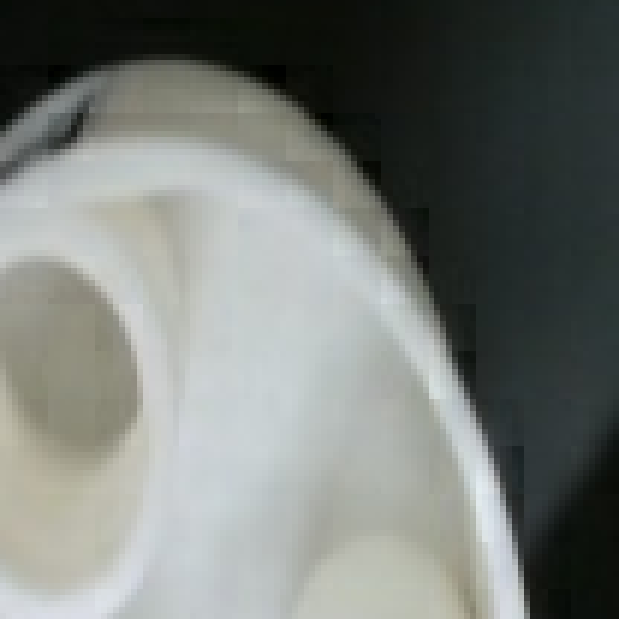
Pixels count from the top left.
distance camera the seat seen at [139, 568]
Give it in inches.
4.7

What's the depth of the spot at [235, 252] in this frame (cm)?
13.3

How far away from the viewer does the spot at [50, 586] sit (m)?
0.119

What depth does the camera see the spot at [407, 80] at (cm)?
14.3

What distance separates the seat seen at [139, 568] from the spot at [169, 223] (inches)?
1.1

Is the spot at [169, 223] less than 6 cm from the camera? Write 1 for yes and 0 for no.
0

